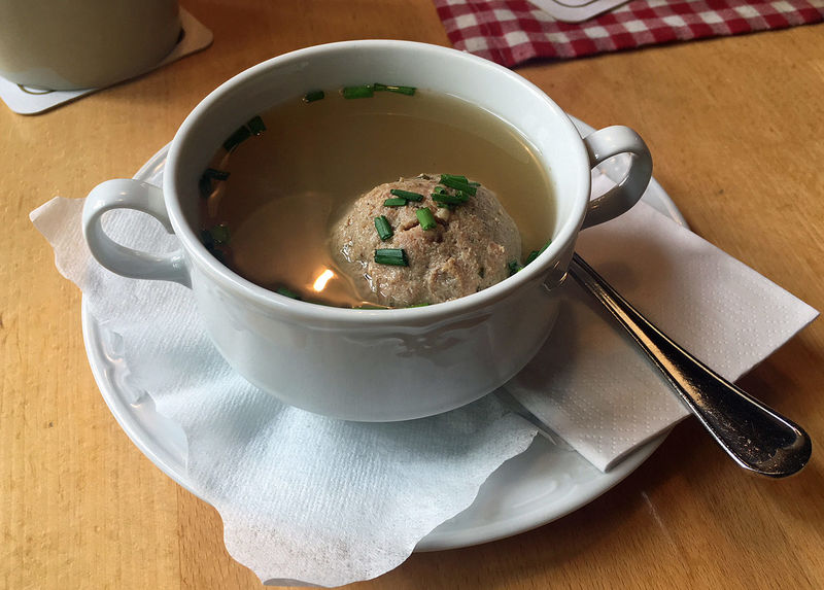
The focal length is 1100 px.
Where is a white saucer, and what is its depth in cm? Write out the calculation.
Location: (494, 501)
Opposite edges: (99, 386), (634, 469)
Size in the image = sqrt((634 - 99)^2 + (469 - 386)^2) = 541 px
Physical size ≈ 15.0 cm
Distance = focal length * physical size / size in the image = 1100 * 15.0 / 541 = 30.5 cm
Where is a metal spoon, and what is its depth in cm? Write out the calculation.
Location: (709, 392)
Opposite edges: (571, 265), (797, 471)
Size in the image = sqrt((797 - 571)^2 + (471 - 265)^2) = 306 px
Physical size ≈ 8.6 cm
Distance = focal length * physical size / size in the image = 1100 * 8.6 / 306 = 30.9 cm
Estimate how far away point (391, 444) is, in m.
0.312
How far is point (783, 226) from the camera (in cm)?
39.8
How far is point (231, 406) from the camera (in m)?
0.319
